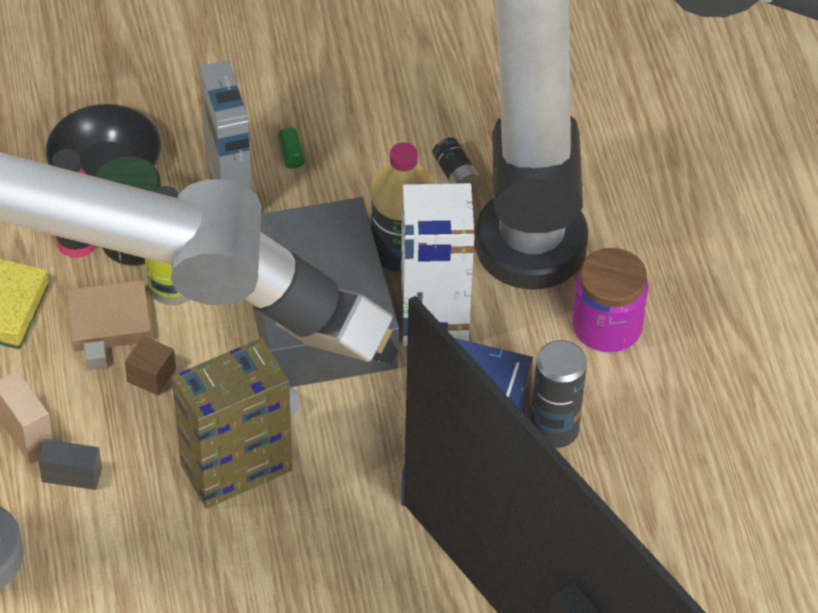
Input: Estimate how far from the lens the can at pixel column 559, row 391 is. Roughly is fine. Write numbers in words.
Output: two hundred seventy-eight centimetres
Input: camera to the spot at column 257, row 454 distance pls
Roughly is fine. Write numbers in words.
Output: two hundred seventy-nine centimetres
Input: How far back from the lens is the box at pixel column 233, row 422? Roughly is fine. Write numbers in words.
Output: two hundred seventy-two centimetres
Input: Distance between the can at pixel column 559, row 391 and the box at pixel column 233, row 422 please
Roughly is fine. Write numbers in words.
Output: thirty-four centimetres
Input: Let me know the depth of the block at pixel column 69, row 464. Roughly is fine. Write numbers in words.
Output: two hundred eighty-one centimetres
Input: Is the spot at column 497, row 611 nearer than 500 centimetres to the camera or not? (Y/N)
Output: Y
